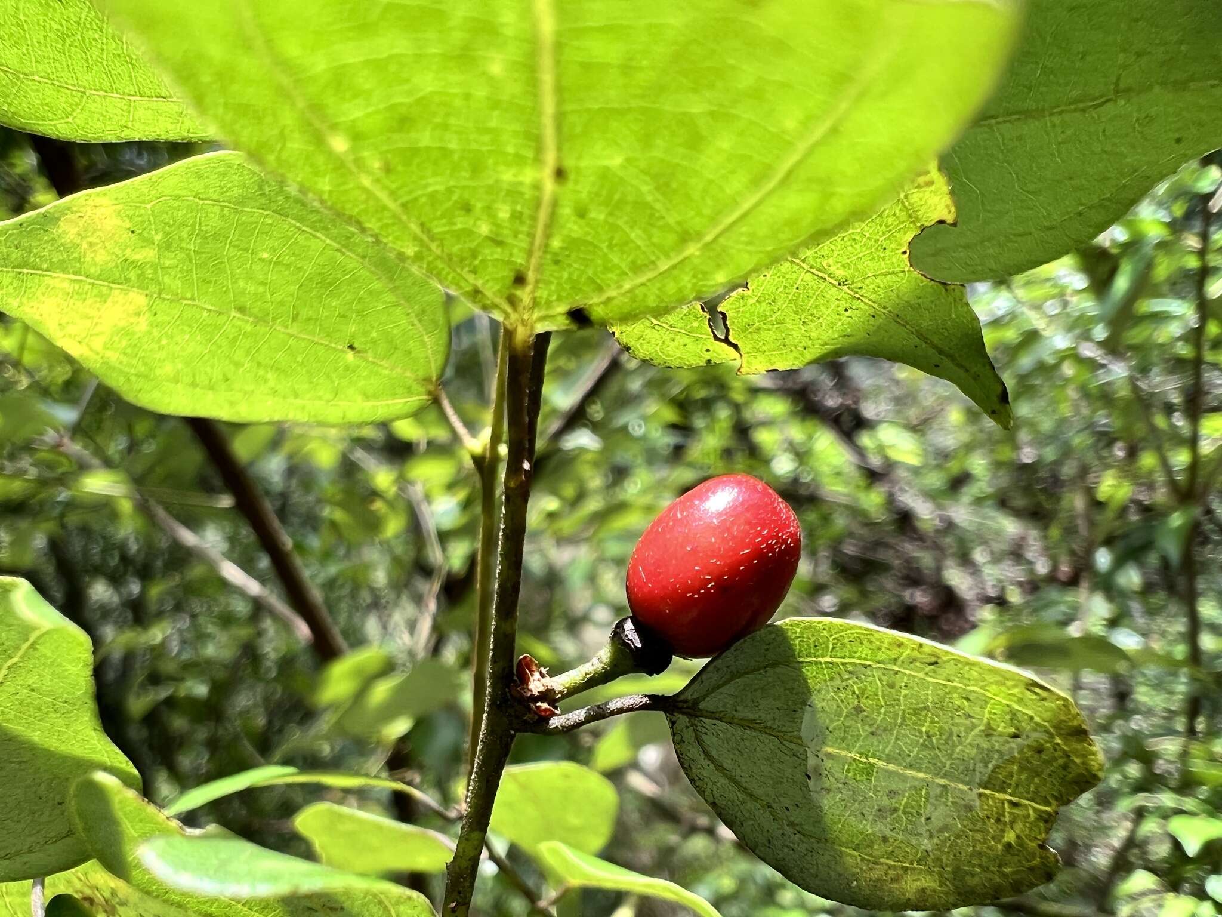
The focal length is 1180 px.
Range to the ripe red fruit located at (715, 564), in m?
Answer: about 0.11 meters
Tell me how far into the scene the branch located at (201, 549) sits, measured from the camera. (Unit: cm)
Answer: about 30 centimeters
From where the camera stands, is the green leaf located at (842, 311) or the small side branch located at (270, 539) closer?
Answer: the green leaf
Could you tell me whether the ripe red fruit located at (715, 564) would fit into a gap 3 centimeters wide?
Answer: yes
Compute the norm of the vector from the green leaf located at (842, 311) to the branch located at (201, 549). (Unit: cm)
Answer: about 23 centimeters
